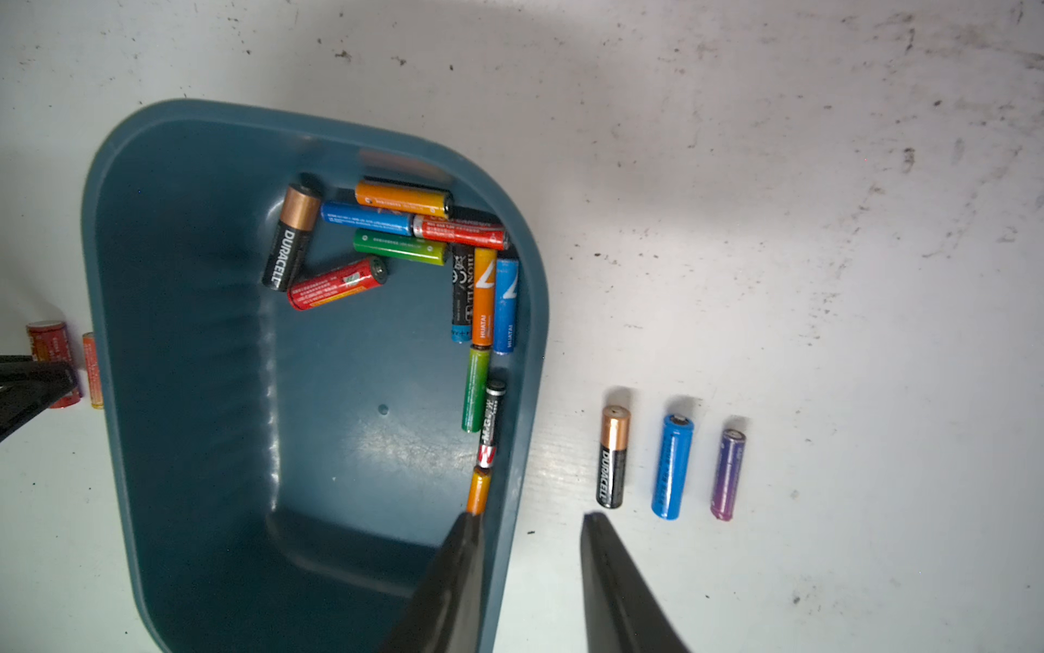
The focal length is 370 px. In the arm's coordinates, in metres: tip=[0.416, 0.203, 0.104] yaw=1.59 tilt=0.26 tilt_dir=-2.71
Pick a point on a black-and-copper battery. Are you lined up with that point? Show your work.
Black-and-copper battery: at (614, 416)
Where the gripper would land: (533, 461)
Gap right in the picture ≈ 0.035 m
Gap up in the picture ≈ -0.008 m, ignoring height (the point only appears above the landing spot because of the viewpoint)
Picture right, in the arm's axes = (cos(yaw), sin(yaw)) = (cos(1.59), sin(1.59)) = (-0.019, 1.000)
Picture up, in the arm's axes = (-sin(yaw), cos(yaw)) = (-1.000, -0.019)
Move = gap right × picture right + gap up × picture up = 0.035 × (-0.019, 1.000) + (-0.008) × (-1.000, -0.019) = (0.007, 0.035) m
Goal = tip + move = (0.416, 0.203) + (0.007, 0.035) = (0.423, 0.238) m
Distance to move = √(0.007² + 0.035²) = 0.036 m
Lined up (within 0.02 m)? 0.036 ≥ 0.02, so no
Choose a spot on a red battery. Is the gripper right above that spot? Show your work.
Red battery: at (364, 275)
Where the gripper would land: (533, 461)
Gap right in the picture ≈ -0.083 m
Gap up in the picture ≈ 0.054 m
Picture right, in the arm's axes = (cos(yaw), sin(yaw)) = (cos(1.59), sin(1.59)) = (-0.019, 1.000)
Picture up, in the arm's axes = (-sin(yaw), cos(yaw)) = (-1.000, -0.019)
Move = gap right × picture right + gap up × picture up = -0.083 × (-0.019, 1.000) + 0.054 × (-1.000, -0.019) = (-0.052, -0.084) m
Goal = tip + move = (0.416, 0.203) + (-0.052, -0.084) = (0.364, 0.119) m
Distance to move = √((-0.052)² + (-0.084)²) = 0.099 m
Lined up (within 0.02 m)? 0.099 ≥ 0.02, so no
